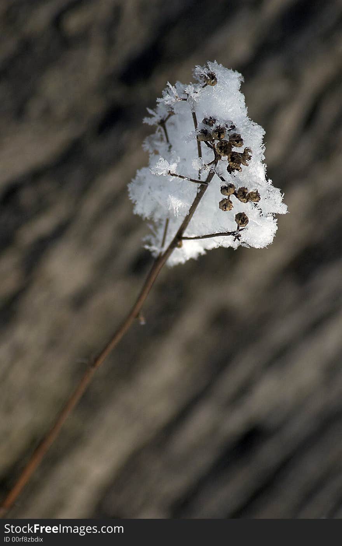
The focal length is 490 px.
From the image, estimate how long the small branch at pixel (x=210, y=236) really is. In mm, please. 20 millimetres
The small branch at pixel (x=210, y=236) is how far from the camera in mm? 162 millimetres
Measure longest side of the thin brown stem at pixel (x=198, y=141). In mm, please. 22 millimetres
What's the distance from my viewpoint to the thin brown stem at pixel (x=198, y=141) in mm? 161 millimetres
